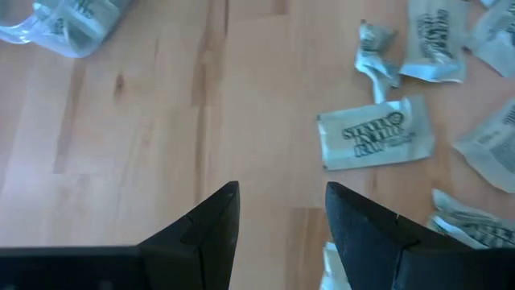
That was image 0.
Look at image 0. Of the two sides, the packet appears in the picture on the right.
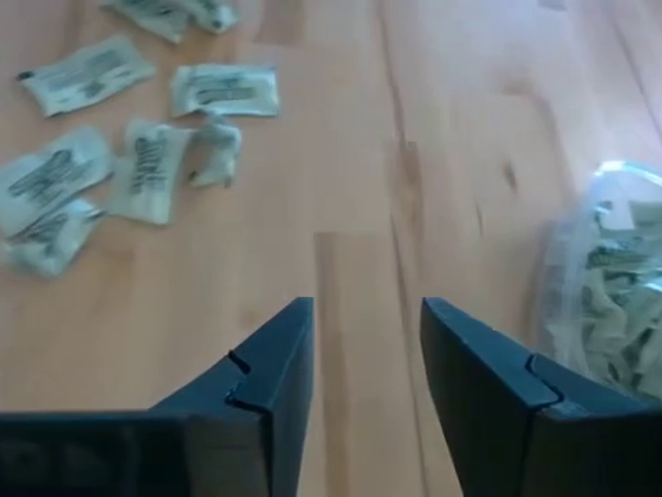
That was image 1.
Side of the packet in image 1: left.
